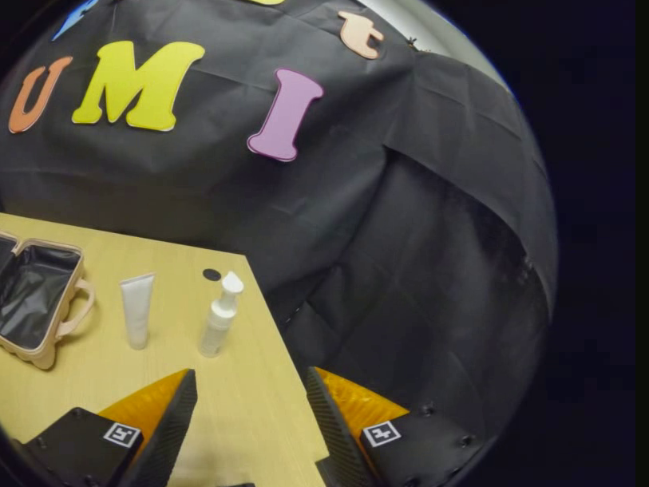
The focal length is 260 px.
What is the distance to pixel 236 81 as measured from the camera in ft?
1.853

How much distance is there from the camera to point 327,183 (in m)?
0.877

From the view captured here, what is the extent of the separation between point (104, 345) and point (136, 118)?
63.3 cm

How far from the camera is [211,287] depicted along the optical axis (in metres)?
0.628

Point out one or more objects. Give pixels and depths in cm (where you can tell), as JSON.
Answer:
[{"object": "suitcase", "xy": [21, 300]}, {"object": "tube", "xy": [136, 308], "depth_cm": 29.8}, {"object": "table", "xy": [236, 416], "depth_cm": 33.0}]

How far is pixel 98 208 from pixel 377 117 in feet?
3.185

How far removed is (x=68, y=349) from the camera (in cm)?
24.4

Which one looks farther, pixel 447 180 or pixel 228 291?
pixel 447 180

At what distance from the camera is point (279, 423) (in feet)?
1.174

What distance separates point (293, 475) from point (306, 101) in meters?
0.992

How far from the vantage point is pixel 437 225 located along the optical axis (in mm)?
838

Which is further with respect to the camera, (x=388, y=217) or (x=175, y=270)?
(x=388, y=217)

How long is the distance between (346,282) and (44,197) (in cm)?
111.4

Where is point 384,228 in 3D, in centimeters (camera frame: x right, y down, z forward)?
(22.4, -6.6, 95.9)

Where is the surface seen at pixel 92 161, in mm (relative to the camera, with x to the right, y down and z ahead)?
(-587, -293, 474)

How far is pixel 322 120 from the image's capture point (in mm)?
752

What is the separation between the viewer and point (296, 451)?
1.025 feet
